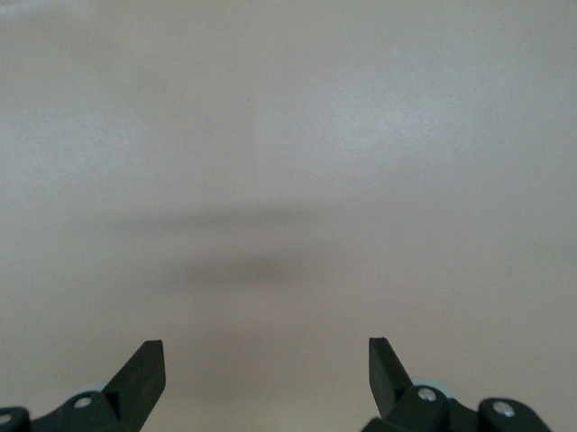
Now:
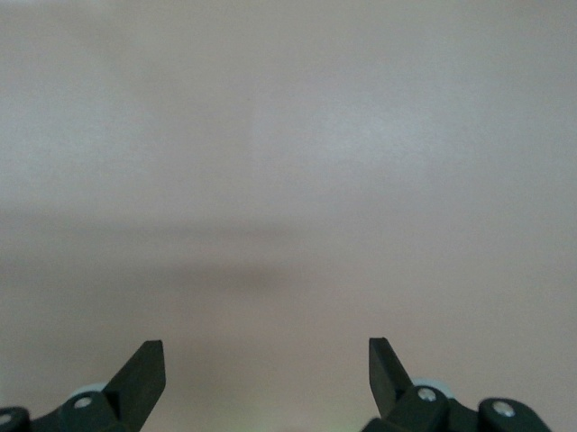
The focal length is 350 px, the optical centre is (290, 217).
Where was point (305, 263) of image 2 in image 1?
[321, 275]
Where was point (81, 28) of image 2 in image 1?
[65, 32]
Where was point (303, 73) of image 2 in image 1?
[309, 65]
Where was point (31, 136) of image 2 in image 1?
[21, 152]
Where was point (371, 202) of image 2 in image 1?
[392, 204]
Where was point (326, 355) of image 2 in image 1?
[350, 373]
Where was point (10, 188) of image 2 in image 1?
[5, 209]
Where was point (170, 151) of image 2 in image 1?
[169, 161]
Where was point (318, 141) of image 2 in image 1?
[330, 141]
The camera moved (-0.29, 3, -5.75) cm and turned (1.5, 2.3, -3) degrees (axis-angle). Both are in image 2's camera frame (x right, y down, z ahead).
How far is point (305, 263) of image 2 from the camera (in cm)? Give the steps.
Same point in image 1: (321, 275)
Lens distortion: small
With the camera's turn undone = (321, 275) rotated by (-1.5, -2.3, 3) degrees = (304, 285)
Disparity in y = 285 - 263 = 22 px
Pixels from centre = 285 - 217 = 68 px
Depth = (focal length * move down - pixels from centre * move ahead) / disparity = (350 * 3 - 68 * (-5.75)) / 22 = (1050 - (-391)) / 22 = 1441 / 22 = 65.5 cm
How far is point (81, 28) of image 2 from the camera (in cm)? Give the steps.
Same point in image 1: (65, 32)
Lens distortion: small
With the camera's turn undone = (65, 32) rotated by (-1.5, -2.3, 3) degrees = (58, 27)
Disparity in x = 58 - 81 = -23 px
Pixels from centre = 58 - 290 = -232 px
Depth = (focal length * move right - pixels from centre * move ahead) / disparity = (350 * (-0.29) - (-232) * (-5.75)) / (-23) = (-101.5 - 1334) / (-23) = -1435.5 / (-23) = 62.4 cm
